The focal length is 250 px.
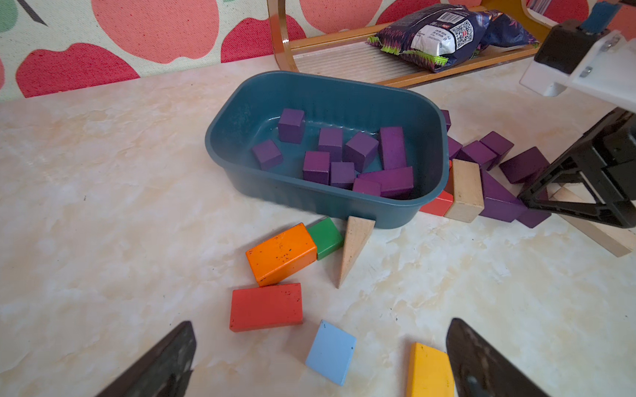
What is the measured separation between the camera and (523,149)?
13.12 inches

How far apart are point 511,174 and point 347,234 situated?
22.1cm

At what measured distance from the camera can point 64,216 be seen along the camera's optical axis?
27.7cm

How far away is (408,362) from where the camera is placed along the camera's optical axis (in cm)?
20.4

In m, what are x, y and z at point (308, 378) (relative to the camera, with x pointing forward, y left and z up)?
(0.199, 0.007, -0.131)

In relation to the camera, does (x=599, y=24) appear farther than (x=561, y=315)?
No

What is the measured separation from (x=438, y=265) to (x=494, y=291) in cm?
5.1

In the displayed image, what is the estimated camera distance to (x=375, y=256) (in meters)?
0.251

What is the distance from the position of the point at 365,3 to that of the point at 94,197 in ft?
1.846

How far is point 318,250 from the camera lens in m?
0.239

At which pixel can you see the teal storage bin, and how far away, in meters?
[231,126], 0.294 meters

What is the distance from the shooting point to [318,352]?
0.183 m

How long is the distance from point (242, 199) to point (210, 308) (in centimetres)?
11.2

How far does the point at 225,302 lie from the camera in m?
0.229

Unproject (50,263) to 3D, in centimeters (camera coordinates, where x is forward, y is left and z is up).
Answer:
(24.8, 26.5, -6.0)

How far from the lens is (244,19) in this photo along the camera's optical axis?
45.3 cm

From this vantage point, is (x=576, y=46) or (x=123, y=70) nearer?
(x=576, y=46)

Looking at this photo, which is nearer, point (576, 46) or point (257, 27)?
point (576, 46)
